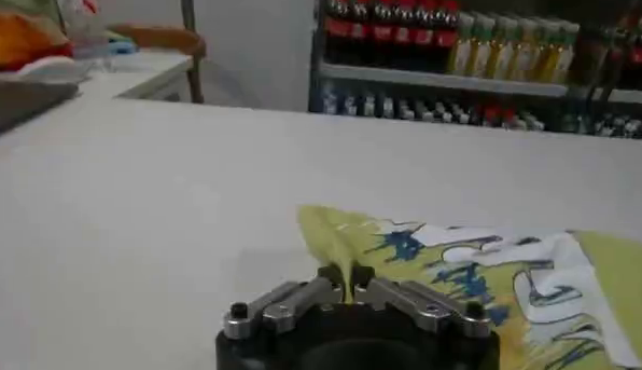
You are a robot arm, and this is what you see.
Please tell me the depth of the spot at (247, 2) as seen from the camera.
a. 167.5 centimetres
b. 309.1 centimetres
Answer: a
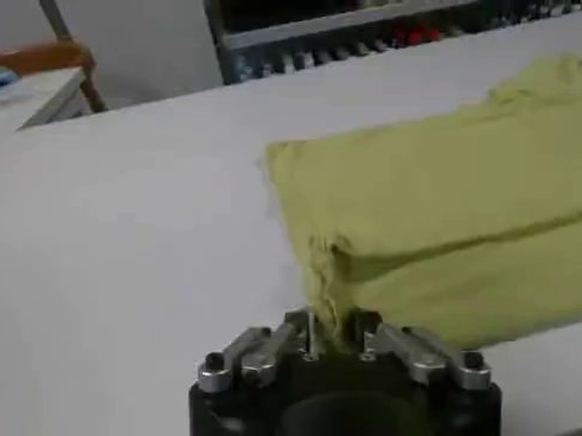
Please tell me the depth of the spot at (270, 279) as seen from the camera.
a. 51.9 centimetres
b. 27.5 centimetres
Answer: b
